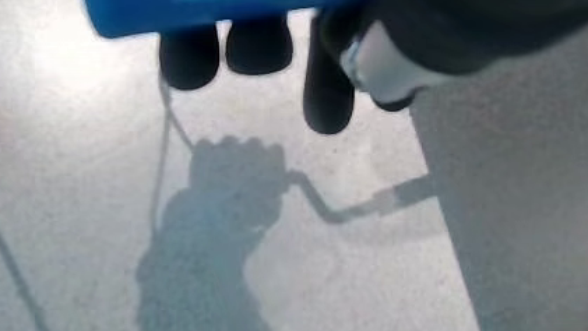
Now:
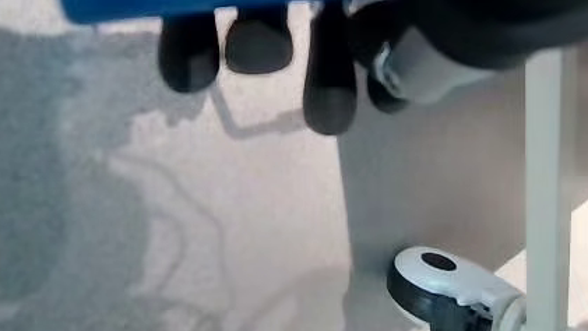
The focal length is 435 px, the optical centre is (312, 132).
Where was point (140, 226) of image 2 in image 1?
[243, 328]
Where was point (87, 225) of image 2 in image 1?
[190, 328]
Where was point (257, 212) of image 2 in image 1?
[367, 308]
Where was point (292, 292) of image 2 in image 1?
out of view
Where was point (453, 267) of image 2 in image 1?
out of view
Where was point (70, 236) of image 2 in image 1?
out of view
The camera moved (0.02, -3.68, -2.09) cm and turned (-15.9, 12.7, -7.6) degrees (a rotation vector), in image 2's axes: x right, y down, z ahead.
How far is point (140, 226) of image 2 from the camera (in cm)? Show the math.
Same point in image 1: (243, 328)
Lens distortion: small
Without the rotation = (243, 328) rotated by (15.9, -12.7, 7.6) degrees = (131, 187)
Disparity in y = 187 - 226 = -39 px
Pixels from centre = 187 - 132 = 55 px
Depth = (focal length * move down - pixels from centre * move ahead) / disparity = (435 * (-3.68) - 55 * (-2.09)) / (-39) = (-1600.8 - (-114.95)) / (-39) = -1485.85 / (-39) = 38.1 cm
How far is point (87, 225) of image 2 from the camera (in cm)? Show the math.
Same point in image 1: (190, 328)
Lens distortion: small
Without the rotation = (190, 328) rotated by (15.9, -12.7, 7.6) degrees = (73, 183)
Disparity in y = 183 - 225 = -42 px
Pixels from centre = 183 - 132 = 51 px
Depth = (focal length * move down - pixels from centre * move ahead) / disparity = (435 * (-3.68) - 51 * (-2.09)) / (-42) = (-1600.8 - (-106.59)) / (-42) = -1494.21 / (-42) = 35.6 cm
